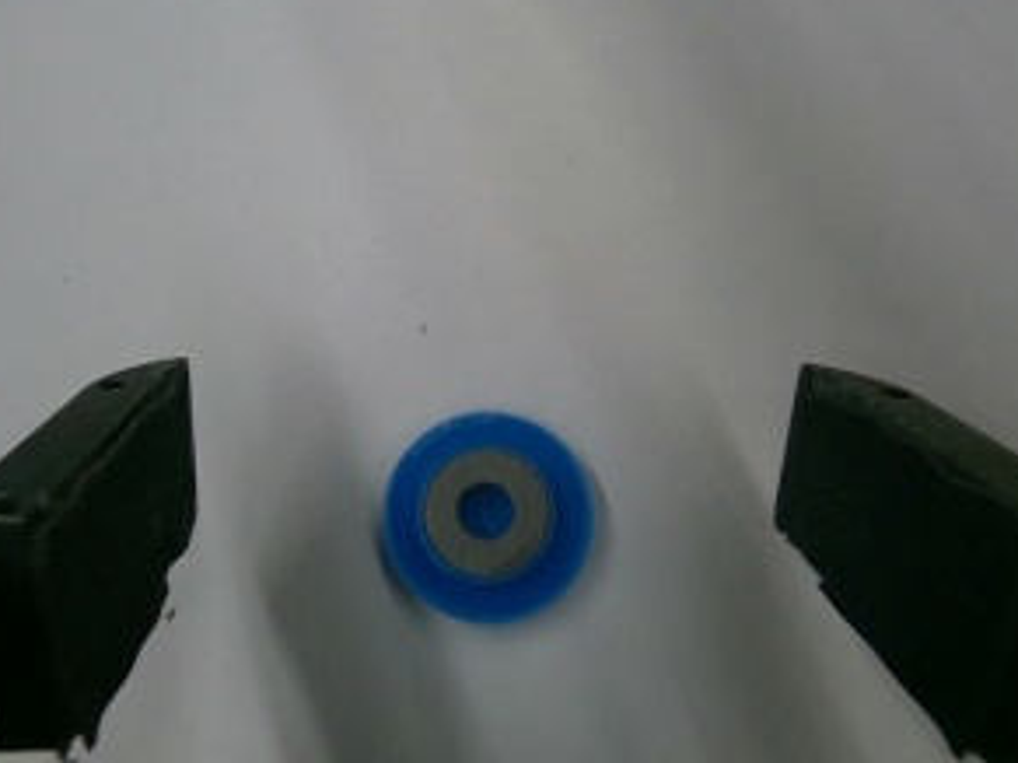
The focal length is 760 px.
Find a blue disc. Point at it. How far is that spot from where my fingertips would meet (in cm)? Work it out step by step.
Where the fingertips would meet: at (471, 387), depth: about 11.2 cm
Blue disc: at (502, 593), depth: about 10.8 cm
Ahead = object depth - fingertip depth = 10.8 - 11.2 = -0.4 cm
Right of the fingertips: about 0.4 cm
Down from the fingertips: about 2.9 cm
Straight-line distance = sqrt(ahead^2 + right^2 + down^2) = sqrt((-0.4)^2 + 0.4^2 + 2.9^2) = 3.0 cm
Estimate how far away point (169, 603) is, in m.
0.12
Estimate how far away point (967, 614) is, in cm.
6.6
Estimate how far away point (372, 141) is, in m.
0.14
